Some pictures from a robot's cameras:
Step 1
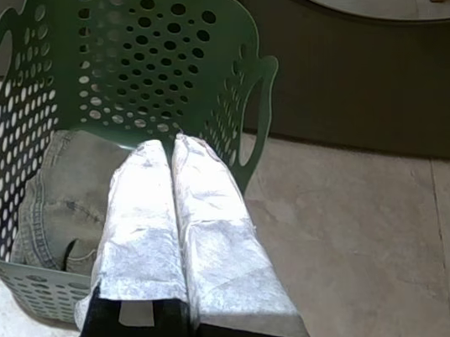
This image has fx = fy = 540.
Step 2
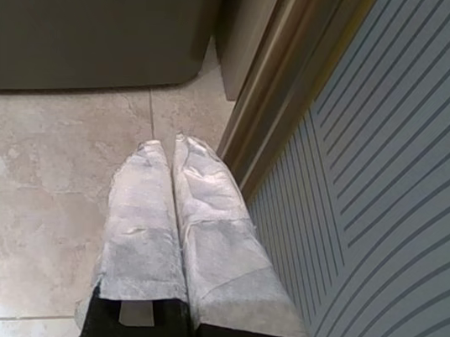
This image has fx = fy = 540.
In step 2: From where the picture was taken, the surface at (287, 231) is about 18 in away.
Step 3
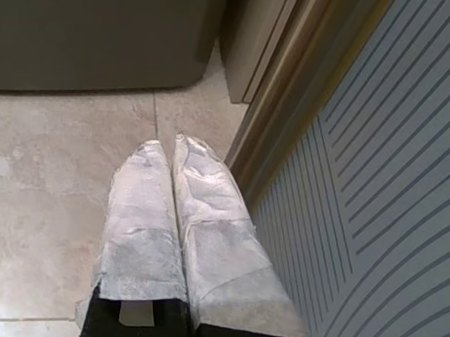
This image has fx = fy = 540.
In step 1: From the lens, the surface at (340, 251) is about 34 in away.
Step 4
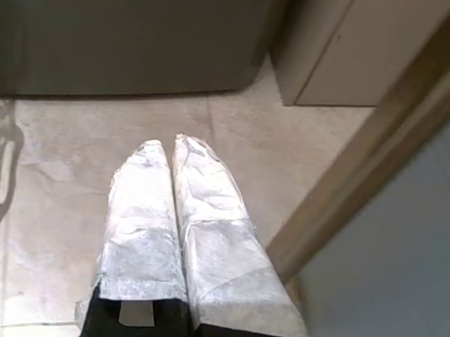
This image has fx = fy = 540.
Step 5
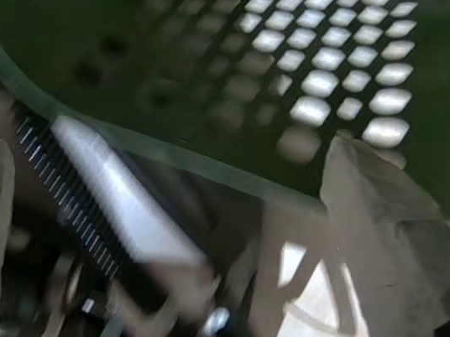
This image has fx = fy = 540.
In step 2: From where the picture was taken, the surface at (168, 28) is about 32 in away.
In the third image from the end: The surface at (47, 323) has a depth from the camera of 28 in.
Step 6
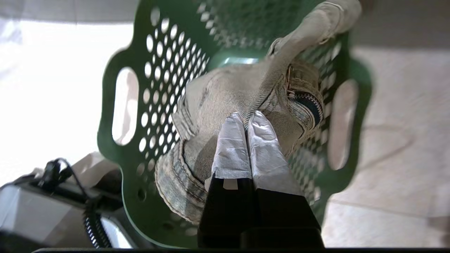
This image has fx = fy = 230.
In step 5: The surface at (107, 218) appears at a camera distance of 16 in.
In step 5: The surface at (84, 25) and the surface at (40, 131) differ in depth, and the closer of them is the surface at (84, 25).
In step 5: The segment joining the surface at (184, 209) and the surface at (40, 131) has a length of 5 in.
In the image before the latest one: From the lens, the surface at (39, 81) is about 11 in away.
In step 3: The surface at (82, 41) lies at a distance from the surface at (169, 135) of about 8 in.
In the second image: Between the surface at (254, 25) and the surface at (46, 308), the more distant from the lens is the surface at (254, 25).
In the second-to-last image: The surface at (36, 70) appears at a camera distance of 11 in.
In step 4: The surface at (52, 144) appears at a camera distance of 33 in.
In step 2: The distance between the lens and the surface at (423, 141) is 11 in.
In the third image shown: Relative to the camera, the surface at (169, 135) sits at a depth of 35 in.
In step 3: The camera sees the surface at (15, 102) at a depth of 34 in.
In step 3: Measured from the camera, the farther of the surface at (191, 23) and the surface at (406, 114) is the surface at (191, 23).
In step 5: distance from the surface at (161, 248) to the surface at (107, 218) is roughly 2 in
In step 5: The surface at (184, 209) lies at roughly 17 in from the camera.
